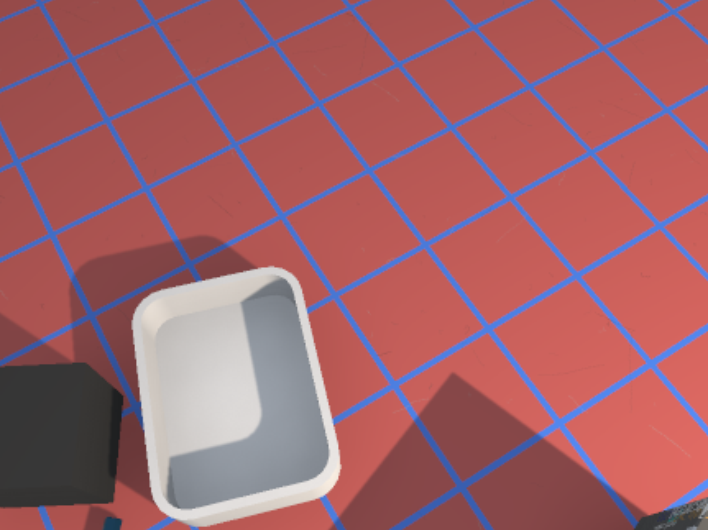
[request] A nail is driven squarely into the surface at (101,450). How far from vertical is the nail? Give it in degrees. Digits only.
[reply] 90
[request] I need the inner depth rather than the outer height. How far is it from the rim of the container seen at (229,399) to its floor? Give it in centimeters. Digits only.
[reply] 2.2
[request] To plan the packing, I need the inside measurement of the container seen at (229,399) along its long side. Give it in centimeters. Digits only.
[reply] 9.3
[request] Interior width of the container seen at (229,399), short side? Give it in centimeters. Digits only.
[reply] 6.8
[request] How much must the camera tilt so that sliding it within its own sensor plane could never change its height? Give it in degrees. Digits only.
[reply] 27
